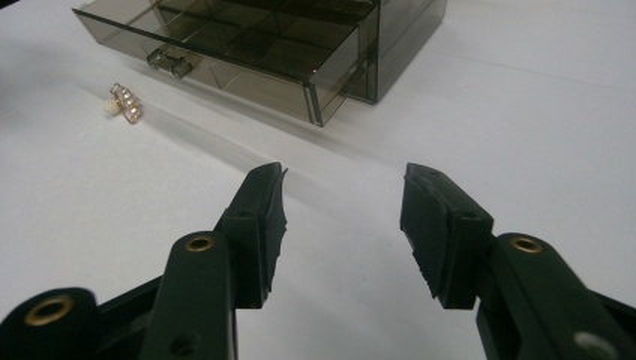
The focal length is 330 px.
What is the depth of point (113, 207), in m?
0.204
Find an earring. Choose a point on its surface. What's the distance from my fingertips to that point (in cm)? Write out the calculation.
Where the fingertips would meet: at (343, 198), depth ~ 11.2 cm
Earring: at (125, 104), depth ~ 25.9 cm
Ahead = object depth - fingertip depth = 25.9 - 11.2 = 14.7 cm
Right of the fingertips ~ -16.3 cm
Down from the fingertips ~ -6.7 cm
Total distance = sqrt(ahead**2 + right**2 + down**2) = sqrt(14.7**2 + (-16.3)**2 + (-6.7)**2) = 22.9 cm
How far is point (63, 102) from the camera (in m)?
0.283
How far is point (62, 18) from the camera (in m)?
0.392
